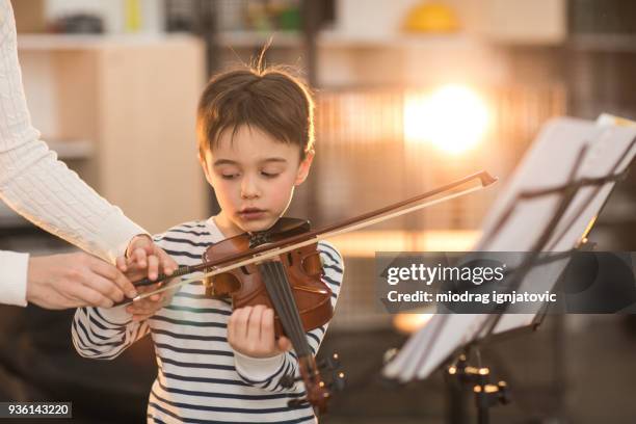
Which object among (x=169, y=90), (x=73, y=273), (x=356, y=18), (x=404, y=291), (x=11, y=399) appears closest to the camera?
(x=73, y=273)

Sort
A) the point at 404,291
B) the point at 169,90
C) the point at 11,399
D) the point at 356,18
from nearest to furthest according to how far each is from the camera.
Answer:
the point at 404,291, the point at 11,399, the point at 169,90, the point at 356,18

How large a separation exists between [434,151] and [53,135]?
1007 mm

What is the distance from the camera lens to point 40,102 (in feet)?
16.0

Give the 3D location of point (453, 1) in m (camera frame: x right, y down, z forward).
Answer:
(0.42, -0.65, 5.67)

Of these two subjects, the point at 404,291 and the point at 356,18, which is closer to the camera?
the point at 404,291

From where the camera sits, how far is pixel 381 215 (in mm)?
1646

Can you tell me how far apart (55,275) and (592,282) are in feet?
2.25

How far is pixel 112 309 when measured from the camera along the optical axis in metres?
1.55

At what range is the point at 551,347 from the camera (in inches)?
207

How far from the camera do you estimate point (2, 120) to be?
1.60 m

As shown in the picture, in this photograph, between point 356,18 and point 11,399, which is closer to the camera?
point 11,399

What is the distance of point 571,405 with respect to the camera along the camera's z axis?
4828 mm

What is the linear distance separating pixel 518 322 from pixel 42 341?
5.57 ft

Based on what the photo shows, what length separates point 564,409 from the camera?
4667 mm

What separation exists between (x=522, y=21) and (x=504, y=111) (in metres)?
0.55

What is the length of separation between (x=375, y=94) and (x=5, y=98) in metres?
3.15

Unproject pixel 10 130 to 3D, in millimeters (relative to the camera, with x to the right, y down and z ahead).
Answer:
(-270, -72, 1609)

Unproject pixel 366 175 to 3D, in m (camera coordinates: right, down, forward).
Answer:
(0.13, -0.10, 4.93)

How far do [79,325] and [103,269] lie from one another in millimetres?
127

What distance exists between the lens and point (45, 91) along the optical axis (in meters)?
4.90

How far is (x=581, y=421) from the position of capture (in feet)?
14.9

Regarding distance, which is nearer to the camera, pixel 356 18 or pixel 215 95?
pixel 215 95
